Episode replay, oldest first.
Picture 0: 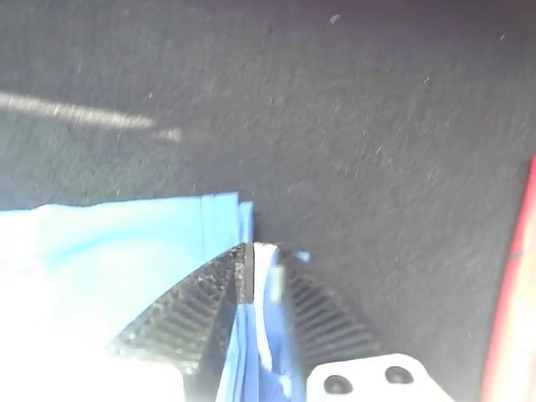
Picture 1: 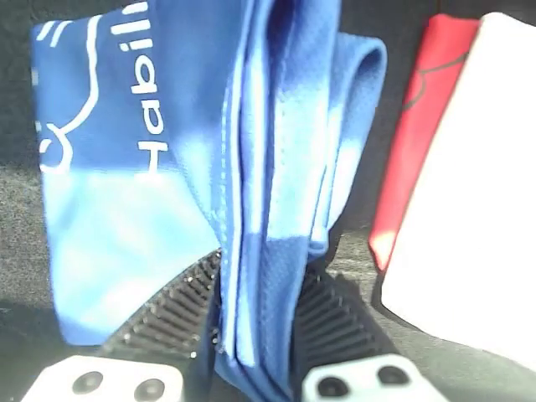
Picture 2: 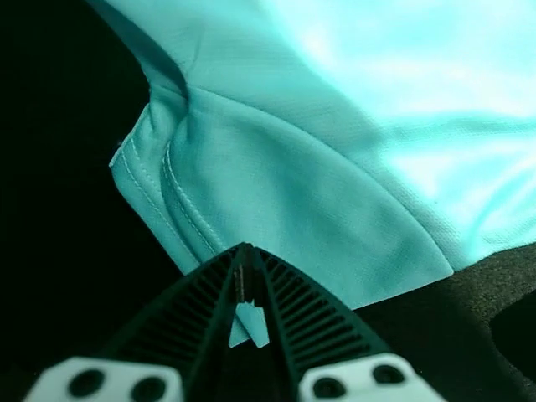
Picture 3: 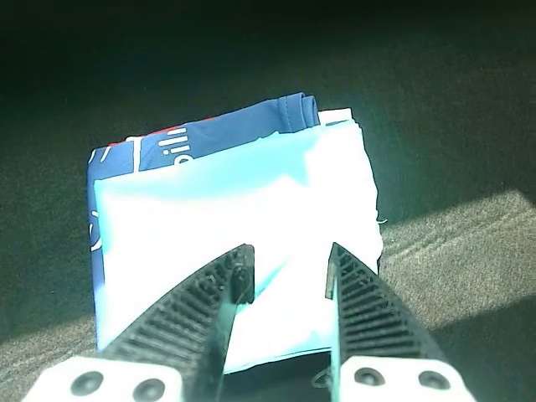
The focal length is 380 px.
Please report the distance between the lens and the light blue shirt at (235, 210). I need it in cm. Roughly 23.4 centimeters
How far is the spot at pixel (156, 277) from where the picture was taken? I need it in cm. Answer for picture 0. Roughly 16.1 centimeters
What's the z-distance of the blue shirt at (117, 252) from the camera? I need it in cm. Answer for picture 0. Roughly 16.3 centimeters
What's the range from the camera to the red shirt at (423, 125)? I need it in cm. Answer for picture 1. Roughly 19.6 centimeters
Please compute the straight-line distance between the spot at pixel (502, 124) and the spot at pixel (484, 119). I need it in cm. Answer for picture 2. Roughly 0.8 centimeters
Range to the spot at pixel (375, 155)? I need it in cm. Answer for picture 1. Roughly 21.0 centimeters
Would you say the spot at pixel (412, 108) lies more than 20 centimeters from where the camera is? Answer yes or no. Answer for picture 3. Yes
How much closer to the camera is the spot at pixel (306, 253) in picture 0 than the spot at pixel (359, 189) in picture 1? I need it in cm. 3.5 centimeters
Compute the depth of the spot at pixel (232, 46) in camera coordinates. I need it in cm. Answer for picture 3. Roughly 33.4 centimeters
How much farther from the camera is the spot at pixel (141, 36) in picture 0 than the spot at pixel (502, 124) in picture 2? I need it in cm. 2.4 centimeters
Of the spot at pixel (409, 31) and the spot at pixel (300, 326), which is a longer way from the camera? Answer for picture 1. The spot at pixel (409, 31)
